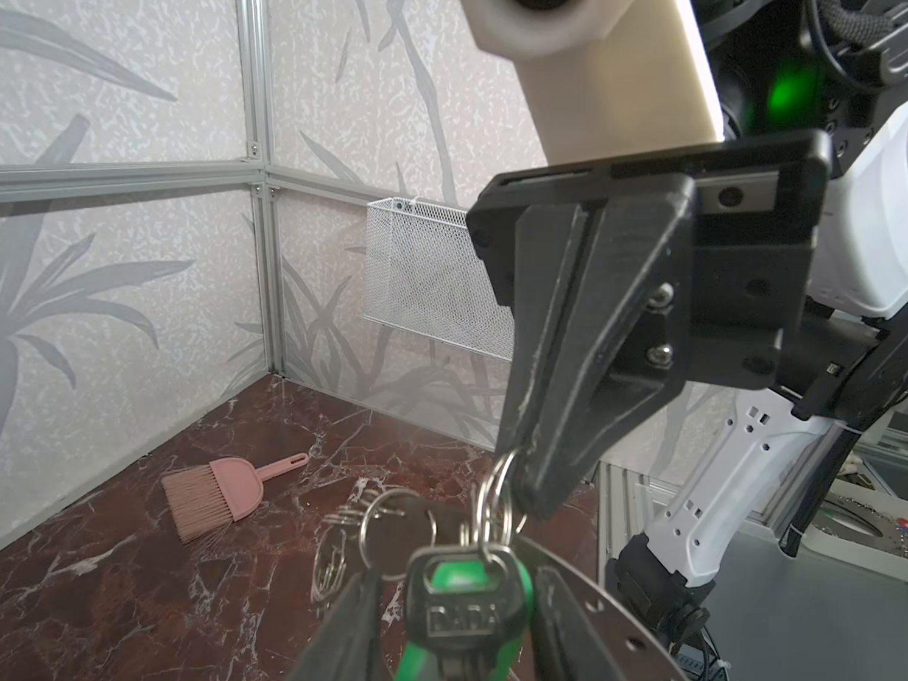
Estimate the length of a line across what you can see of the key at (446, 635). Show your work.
Actual size ≈ 2.3 cm
Endpoints: (407, 635), (520, 635)
Apparent size = 520 - 407 = 113 px
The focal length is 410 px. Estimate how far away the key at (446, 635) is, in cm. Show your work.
Depth = focal length × actual size / apparent size = 410 × 2.3 / 113 = 8.3 cm
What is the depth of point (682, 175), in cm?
10.8
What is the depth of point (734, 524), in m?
0.402
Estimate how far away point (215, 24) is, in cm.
63.4
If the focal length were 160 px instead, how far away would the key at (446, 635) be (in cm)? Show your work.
Depth = focal length × actual size / apparent size = 160 × 2.3 / 113 = 3.3 cm
